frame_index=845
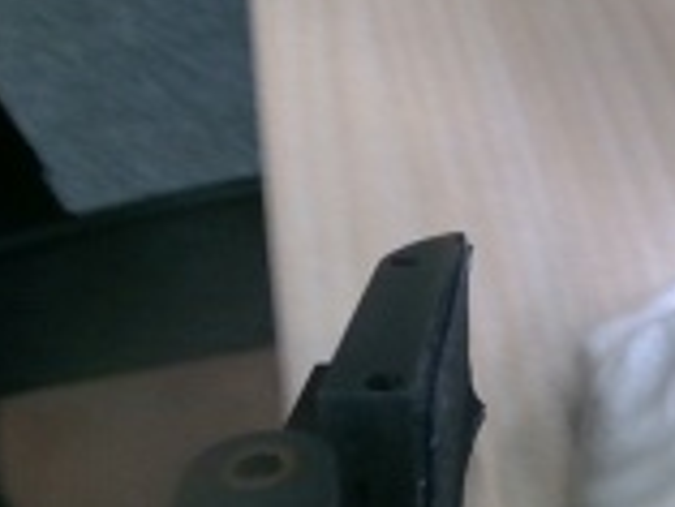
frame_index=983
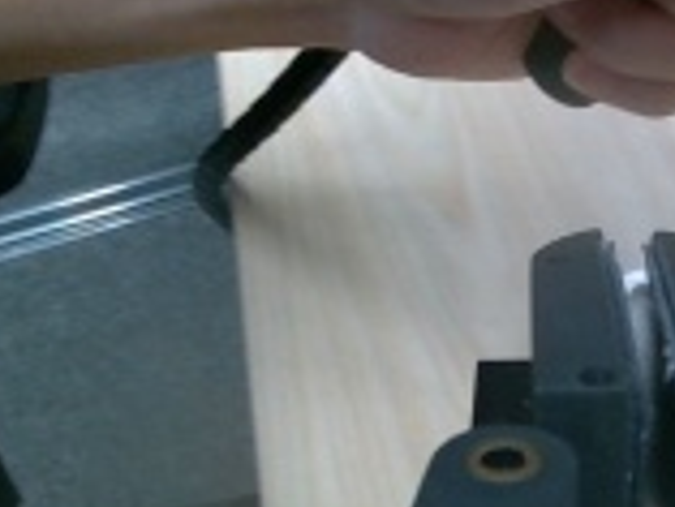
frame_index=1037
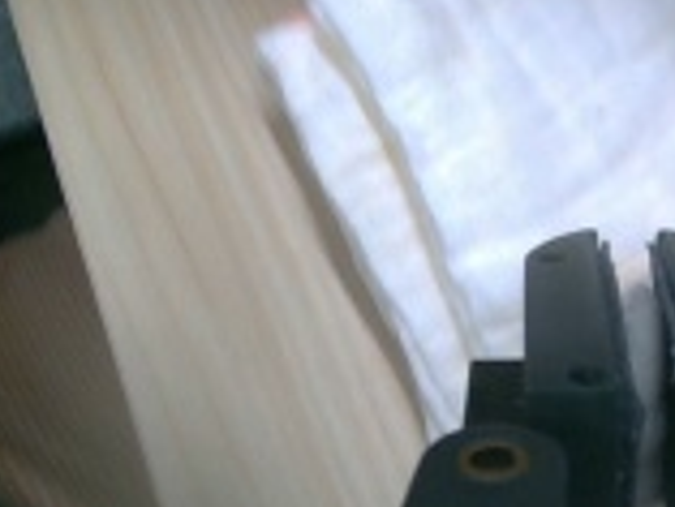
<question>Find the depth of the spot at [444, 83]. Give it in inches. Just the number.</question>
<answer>5.6</answer>
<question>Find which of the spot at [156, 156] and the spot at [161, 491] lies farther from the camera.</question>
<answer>spot at [156, 156]</answer>
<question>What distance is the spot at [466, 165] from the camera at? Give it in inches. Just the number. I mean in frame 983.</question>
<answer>12.4</answer>
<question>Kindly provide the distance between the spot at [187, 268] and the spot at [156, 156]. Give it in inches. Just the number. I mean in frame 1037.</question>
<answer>1.0</answer>
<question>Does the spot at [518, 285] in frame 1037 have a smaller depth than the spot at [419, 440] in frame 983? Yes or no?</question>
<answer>yes</answer>
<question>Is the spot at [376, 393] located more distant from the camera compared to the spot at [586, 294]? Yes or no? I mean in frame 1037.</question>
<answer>yes</answer>
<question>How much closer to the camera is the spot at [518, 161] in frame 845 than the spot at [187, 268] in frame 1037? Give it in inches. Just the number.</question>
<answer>1.0</answer>
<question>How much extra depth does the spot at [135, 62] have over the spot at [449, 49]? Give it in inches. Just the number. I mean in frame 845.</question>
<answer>40.1</answer>
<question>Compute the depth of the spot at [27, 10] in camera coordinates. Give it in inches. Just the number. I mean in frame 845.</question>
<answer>49.8</answer>
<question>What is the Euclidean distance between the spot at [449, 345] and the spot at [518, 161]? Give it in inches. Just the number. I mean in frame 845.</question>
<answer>2.3</answer>
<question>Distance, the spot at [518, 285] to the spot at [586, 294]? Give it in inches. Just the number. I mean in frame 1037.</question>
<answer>1.1</answer>
